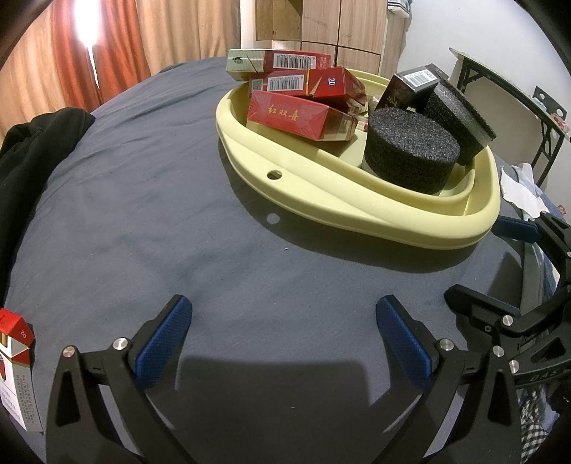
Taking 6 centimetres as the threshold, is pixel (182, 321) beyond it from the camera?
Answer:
yes
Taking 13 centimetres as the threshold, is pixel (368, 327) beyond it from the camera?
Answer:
no
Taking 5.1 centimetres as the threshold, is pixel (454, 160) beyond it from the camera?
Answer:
yes
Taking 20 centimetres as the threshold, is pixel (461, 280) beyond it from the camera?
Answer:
no
